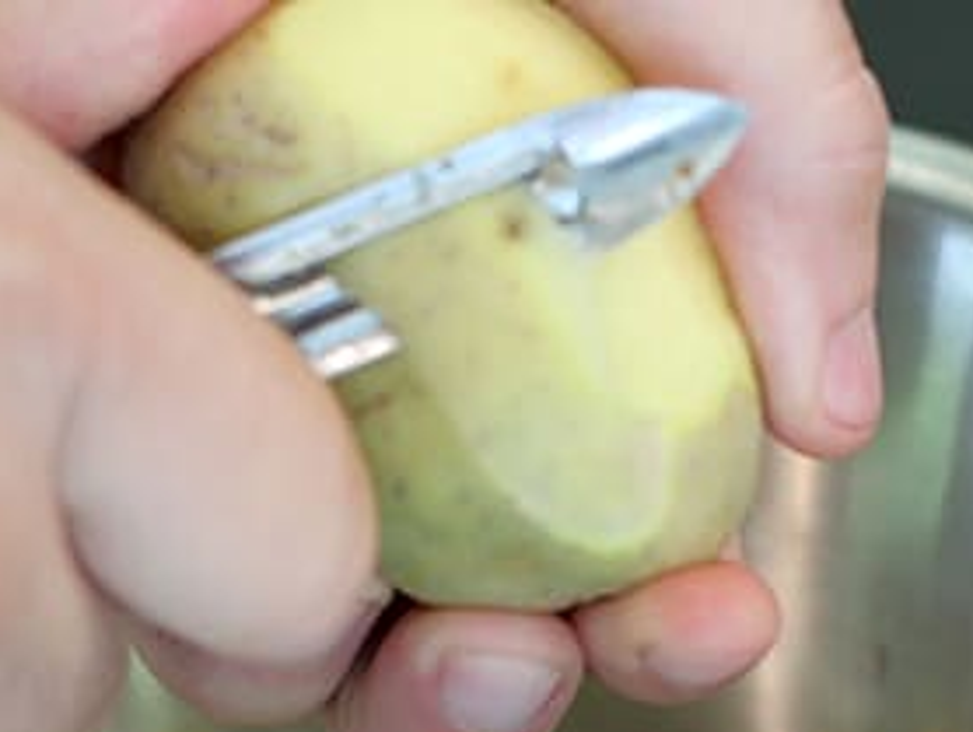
[request] Give me the depth of the vegetable peeler. [centimetres]
[reply] 32.3 cm
